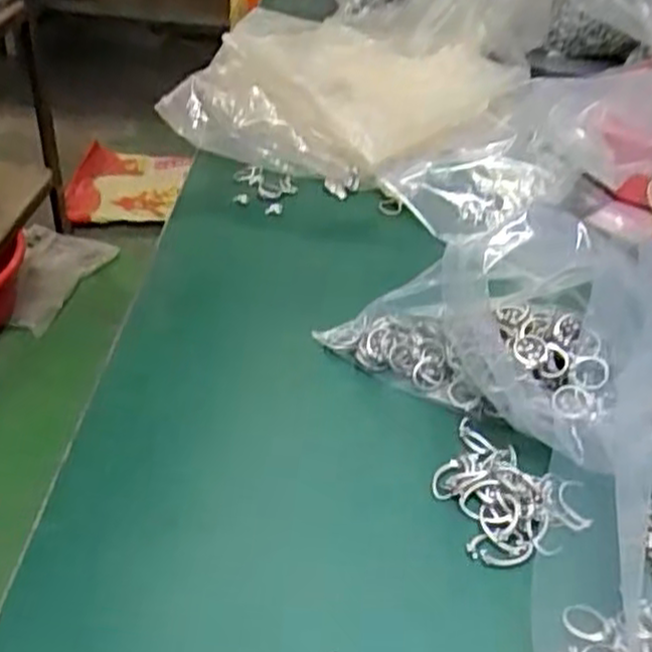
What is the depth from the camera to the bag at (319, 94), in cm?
78.5
